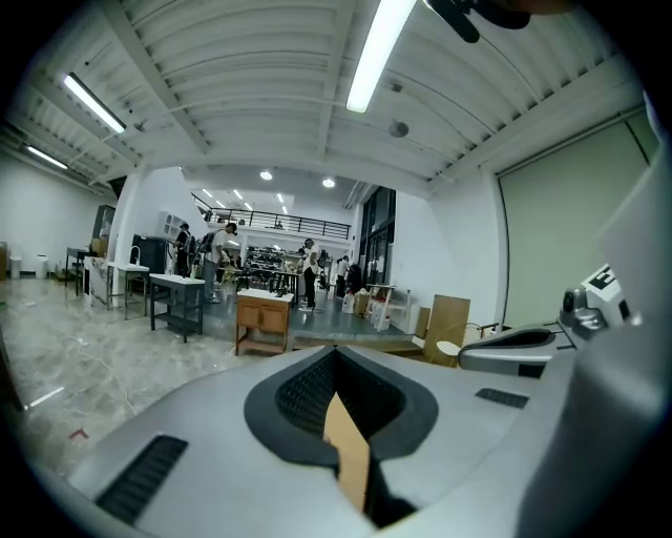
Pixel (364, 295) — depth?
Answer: 3.47 m
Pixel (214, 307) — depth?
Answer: 2.31 m
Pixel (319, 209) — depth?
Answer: 5.73 m
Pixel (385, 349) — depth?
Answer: 1.96 m
